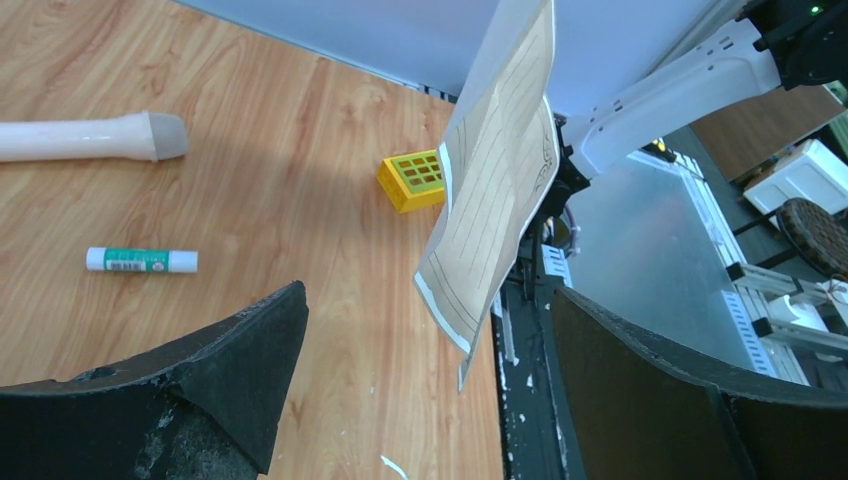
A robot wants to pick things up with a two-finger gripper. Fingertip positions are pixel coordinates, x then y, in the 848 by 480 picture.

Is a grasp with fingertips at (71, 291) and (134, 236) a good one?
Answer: Yes

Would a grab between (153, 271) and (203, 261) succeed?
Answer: No

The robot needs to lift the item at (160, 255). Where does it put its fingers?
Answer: [[142, 285], [148, 247]]

